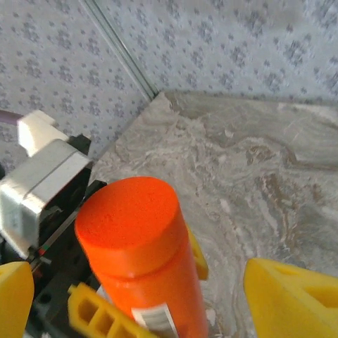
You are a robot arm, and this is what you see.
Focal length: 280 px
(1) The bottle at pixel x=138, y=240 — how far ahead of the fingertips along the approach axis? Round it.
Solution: The bottle at pixel x=138, y=240 is 2 cm ahead.
